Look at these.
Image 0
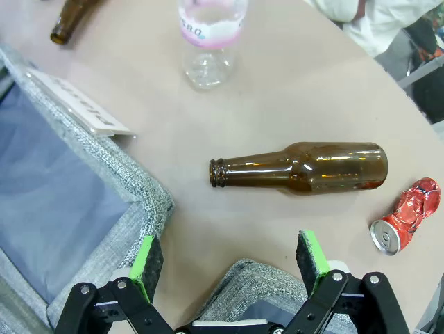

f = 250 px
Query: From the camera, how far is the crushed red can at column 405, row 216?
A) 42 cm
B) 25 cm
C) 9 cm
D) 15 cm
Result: B
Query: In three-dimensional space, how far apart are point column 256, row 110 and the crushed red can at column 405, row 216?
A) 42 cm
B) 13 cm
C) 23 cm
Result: C
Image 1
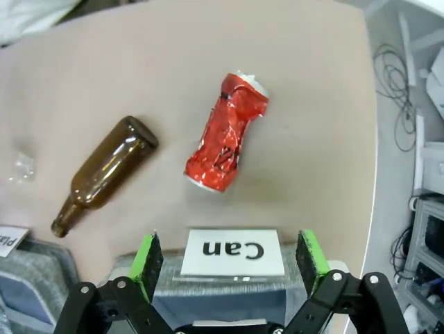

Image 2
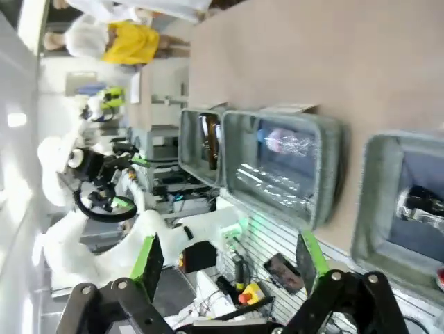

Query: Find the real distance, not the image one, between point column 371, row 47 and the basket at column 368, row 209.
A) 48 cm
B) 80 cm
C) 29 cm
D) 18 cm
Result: C
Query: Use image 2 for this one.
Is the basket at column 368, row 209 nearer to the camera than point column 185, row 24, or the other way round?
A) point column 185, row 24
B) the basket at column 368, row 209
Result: B
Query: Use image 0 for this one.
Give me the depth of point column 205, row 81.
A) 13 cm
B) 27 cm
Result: B
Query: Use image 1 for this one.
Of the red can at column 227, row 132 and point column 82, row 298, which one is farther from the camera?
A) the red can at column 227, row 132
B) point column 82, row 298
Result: A
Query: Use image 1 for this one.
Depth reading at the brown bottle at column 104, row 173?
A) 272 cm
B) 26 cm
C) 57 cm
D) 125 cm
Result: B
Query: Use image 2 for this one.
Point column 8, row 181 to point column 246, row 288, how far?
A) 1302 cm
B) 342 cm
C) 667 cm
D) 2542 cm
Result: B
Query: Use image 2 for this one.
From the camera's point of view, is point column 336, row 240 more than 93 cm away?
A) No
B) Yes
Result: A
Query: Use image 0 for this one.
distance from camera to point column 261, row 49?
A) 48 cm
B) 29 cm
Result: B
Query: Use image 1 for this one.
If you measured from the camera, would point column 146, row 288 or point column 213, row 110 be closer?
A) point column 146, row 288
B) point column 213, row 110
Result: A
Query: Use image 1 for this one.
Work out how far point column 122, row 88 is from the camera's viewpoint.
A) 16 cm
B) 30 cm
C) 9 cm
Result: B
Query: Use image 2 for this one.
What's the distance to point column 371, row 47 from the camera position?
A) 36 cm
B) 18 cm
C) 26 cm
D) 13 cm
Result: A
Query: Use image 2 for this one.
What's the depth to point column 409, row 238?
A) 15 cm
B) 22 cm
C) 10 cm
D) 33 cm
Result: D
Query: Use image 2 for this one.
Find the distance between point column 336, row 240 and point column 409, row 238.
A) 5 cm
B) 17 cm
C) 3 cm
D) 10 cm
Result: B
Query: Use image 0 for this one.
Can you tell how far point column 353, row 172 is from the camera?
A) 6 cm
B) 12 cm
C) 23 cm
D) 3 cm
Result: C
